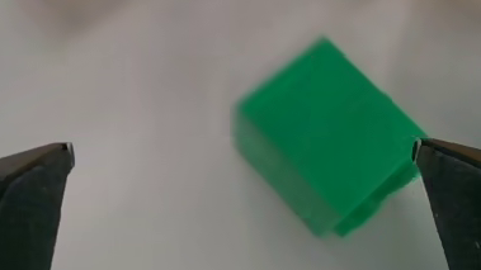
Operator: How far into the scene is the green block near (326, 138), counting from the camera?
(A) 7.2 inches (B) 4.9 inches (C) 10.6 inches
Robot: B
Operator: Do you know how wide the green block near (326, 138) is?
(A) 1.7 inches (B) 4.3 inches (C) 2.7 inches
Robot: A
